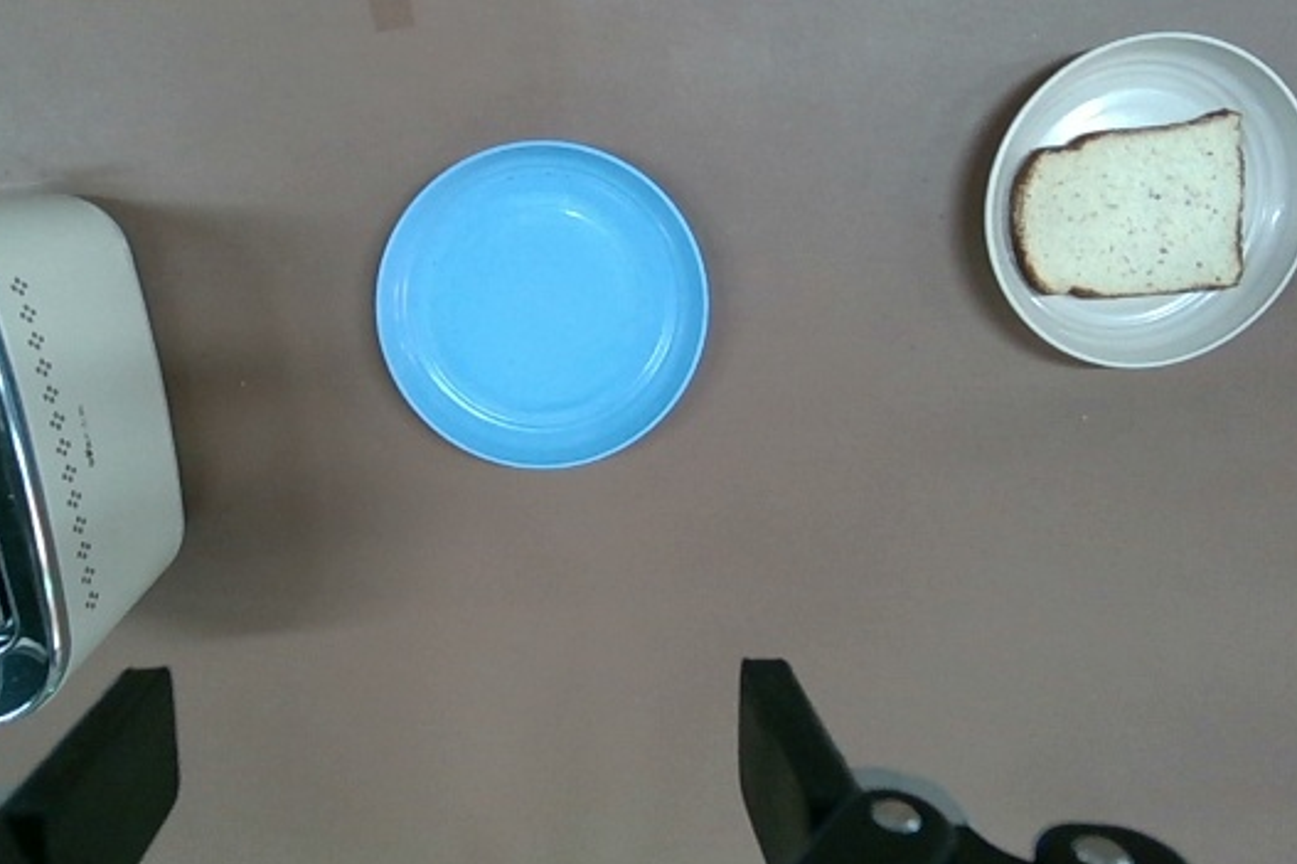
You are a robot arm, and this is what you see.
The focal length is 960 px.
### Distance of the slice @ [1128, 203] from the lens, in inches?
22.3 in.

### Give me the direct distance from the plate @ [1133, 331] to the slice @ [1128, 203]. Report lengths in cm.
8.1 cm.

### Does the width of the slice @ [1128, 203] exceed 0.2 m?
No.

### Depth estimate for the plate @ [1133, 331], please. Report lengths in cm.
58.7 cm.

